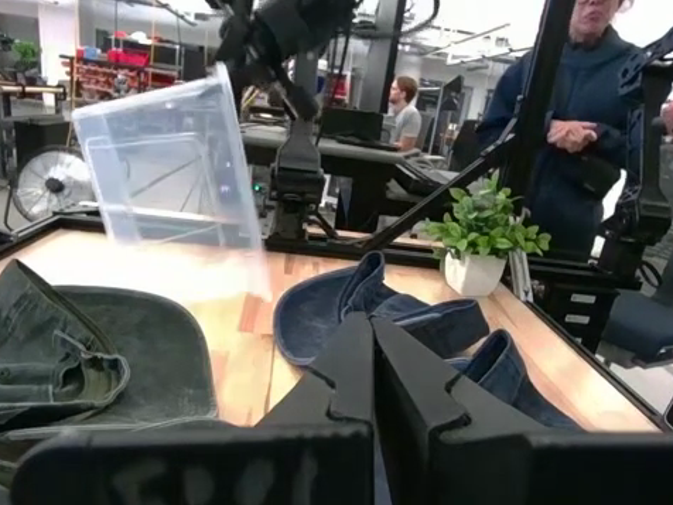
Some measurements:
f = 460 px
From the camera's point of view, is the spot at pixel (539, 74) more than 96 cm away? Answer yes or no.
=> no
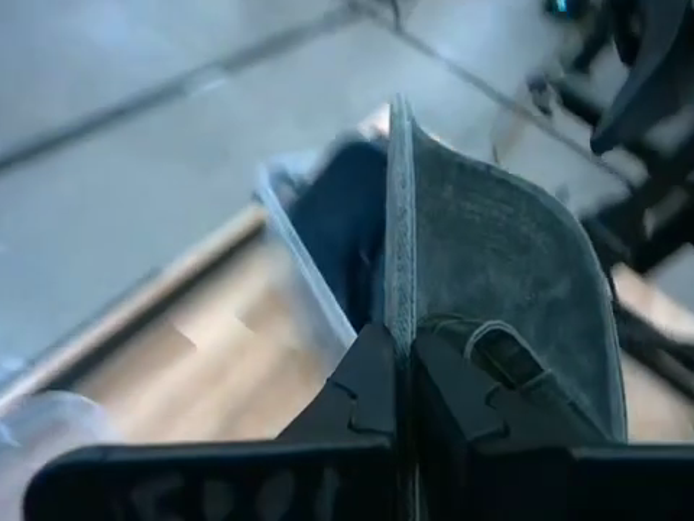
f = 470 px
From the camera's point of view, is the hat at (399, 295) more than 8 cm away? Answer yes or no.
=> yes
